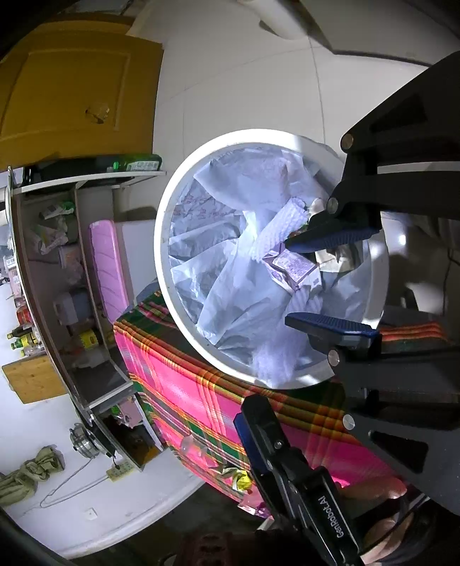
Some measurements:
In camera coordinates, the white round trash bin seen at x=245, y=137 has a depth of 5.7 in.
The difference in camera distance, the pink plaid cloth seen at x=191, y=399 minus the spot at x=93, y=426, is -21.0 in.
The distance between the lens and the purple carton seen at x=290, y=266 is 10.0 in.
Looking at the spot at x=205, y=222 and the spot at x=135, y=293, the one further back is the spot at x=135, y=293.
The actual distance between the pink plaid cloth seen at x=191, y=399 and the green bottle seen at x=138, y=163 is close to 37.7 in.
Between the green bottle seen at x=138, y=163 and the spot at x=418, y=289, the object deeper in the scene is the green bottle seen at x=138, y=163.
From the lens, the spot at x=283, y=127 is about 21.2 in away.
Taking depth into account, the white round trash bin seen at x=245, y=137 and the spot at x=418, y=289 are 23.3 in apart.
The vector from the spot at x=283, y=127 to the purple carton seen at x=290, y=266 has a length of 21.6 in.
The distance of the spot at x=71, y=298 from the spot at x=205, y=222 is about 41.0 in.
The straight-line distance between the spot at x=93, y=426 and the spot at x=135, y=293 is 32.3 in.
